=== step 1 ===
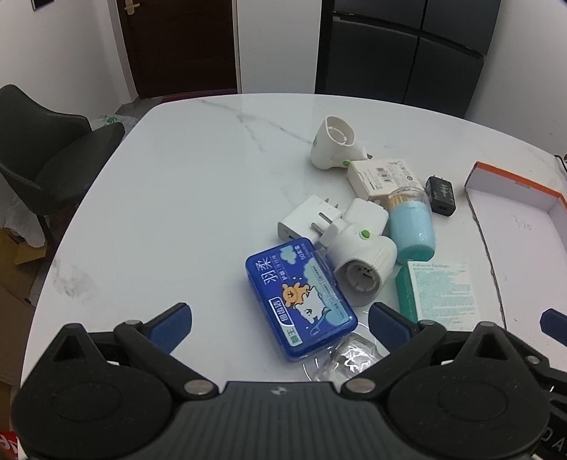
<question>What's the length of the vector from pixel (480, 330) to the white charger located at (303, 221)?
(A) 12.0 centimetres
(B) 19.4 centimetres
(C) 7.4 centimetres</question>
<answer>(B) 19.4 centimetres</answer>
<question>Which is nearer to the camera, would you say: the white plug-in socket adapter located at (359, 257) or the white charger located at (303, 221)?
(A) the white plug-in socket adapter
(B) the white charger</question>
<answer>(A) the white plug-in socket adapter</answer>
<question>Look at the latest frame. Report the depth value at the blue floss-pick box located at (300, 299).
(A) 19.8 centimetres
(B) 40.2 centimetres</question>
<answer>(A) 19.8 centimetres</answer>
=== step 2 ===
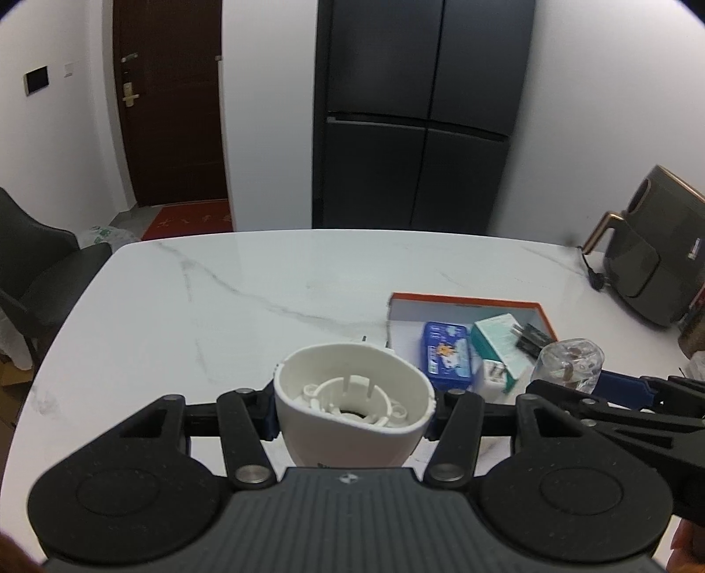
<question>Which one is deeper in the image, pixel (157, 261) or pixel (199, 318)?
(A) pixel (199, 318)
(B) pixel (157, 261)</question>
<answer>(B) pixel (157, 261)</answer>
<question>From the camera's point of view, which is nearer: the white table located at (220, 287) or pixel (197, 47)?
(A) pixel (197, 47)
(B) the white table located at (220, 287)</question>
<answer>(B) the white table located at (220, 287)</answer>
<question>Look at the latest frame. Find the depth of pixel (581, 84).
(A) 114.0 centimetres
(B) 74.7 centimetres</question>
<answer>(B) 74.7 centimetres</answer>
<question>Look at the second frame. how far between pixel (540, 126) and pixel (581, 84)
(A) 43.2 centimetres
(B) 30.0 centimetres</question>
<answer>(B) 30.0 centimetres</answer>
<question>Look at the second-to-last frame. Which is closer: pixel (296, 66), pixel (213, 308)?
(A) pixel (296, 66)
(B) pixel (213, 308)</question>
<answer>(B) pixel (213, 308)</answer>
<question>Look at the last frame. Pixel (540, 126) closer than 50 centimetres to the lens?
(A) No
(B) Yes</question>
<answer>(A) No</answer>
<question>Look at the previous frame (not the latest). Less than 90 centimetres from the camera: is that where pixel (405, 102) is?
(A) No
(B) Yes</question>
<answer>(A) No</answer>
